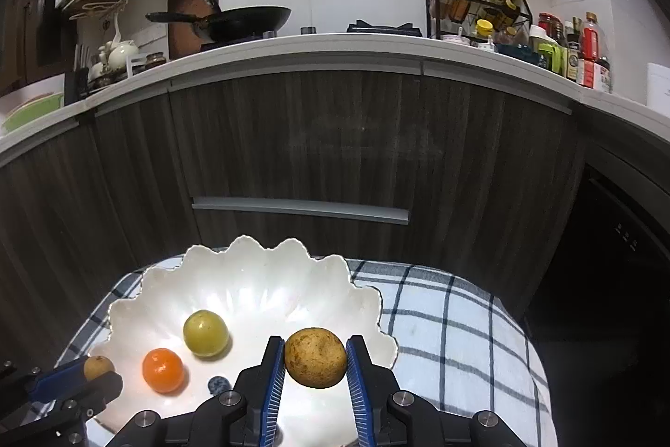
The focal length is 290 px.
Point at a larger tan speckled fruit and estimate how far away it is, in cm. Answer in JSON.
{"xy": [314, 352], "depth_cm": 10.7}
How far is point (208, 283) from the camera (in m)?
0.332
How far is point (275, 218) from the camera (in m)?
0.719
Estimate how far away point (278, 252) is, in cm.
33.7
